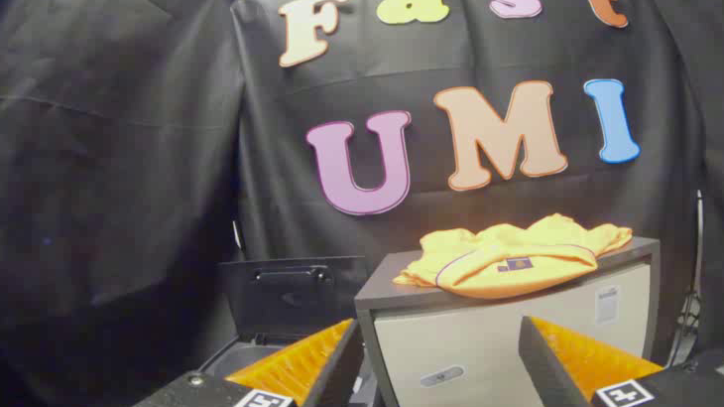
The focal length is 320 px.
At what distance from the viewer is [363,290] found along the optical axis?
0.395 metres

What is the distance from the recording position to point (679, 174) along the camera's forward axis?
2.181 feet

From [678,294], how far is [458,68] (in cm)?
118.7

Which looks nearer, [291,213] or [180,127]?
[180,127]

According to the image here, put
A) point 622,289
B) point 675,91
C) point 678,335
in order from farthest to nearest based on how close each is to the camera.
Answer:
point 678,335 > point 675,91 > point 622,289

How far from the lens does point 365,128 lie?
2.827 feet

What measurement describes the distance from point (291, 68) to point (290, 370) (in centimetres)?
97.4

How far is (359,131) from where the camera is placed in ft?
2.844

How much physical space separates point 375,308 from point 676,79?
48.67 inches

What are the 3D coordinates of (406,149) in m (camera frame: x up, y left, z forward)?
(0.163, -0.113, 0.838)

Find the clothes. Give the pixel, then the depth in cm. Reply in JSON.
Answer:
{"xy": [511, 256], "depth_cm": 33.6}

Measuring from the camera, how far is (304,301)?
2.123ft

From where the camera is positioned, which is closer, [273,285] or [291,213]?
[273,285]

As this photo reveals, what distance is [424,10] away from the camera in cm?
82.4

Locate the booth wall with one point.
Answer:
[99,164]

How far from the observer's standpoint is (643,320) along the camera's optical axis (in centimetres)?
28.6

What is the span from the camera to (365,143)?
0.865 metres

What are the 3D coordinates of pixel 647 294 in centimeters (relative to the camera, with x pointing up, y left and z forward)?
(-14.8, -35.5, 28.4)

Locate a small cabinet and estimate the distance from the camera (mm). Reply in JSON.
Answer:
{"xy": [496, 392], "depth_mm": 331}

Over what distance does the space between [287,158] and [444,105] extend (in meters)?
0.469
